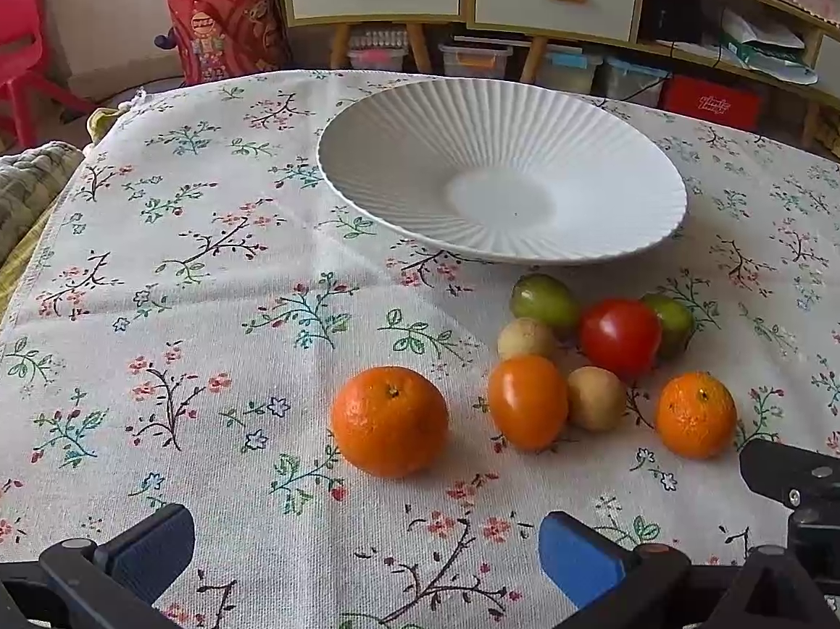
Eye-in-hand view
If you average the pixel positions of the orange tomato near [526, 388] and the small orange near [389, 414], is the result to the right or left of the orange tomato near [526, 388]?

left

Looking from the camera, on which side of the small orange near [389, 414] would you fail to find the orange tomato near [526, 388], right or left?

left

